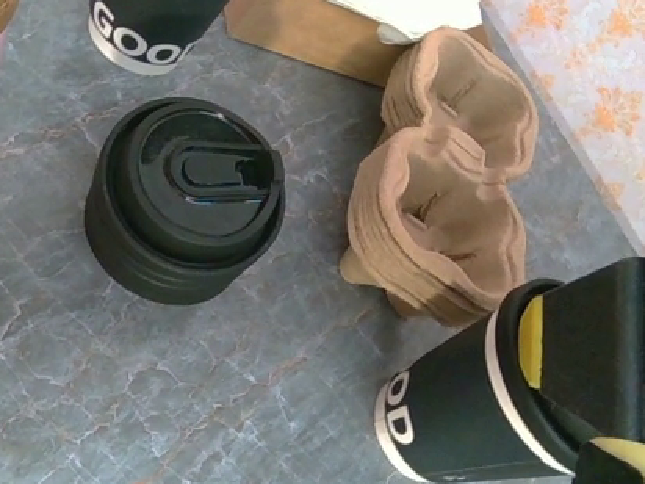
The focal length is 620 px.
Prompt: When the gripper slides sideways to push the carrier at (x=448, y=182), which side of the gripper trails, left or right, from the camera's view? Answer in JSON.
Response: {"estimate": "left"}

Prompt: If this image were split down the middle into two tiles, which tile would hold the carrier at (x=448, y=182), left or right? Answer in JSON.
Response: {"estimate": "right"}

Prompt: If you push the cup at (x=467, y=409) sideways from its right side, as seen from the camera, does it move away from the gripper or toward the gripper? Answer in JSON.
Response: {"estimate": "toward the gripper"}

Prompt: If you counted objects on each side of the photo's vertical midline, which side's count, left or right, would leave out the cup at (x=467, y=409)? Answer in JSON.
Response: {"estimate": "left"}

